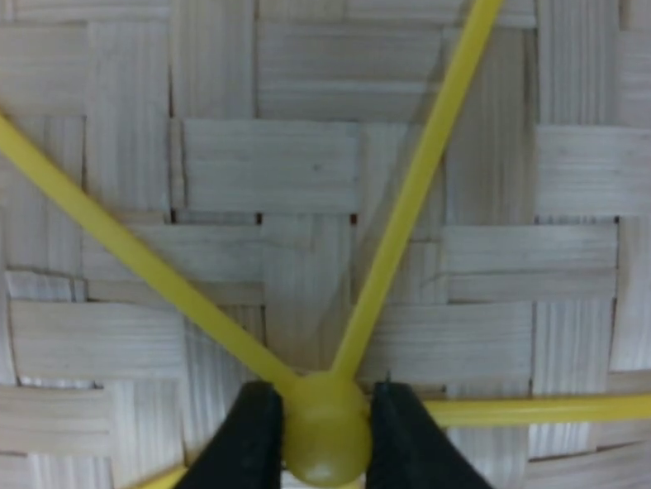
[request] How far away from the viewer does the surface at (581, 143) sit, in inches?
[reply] Its depth is about 4.8 inches.
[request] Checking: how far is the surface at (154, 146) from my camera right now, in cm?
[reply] 11.8 centimetres, roughly.
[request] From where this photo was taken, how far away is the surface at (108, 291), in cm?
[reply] Somewhere near 12.3 centimetres.
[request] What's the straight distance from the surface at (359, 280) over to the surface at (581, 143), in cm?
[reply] approx 4.2 centimetres
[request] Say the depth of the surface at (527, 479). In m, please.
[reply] It's 0.134 metres away.
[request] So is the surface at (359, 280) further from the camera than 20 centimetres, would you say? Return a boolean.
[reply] False
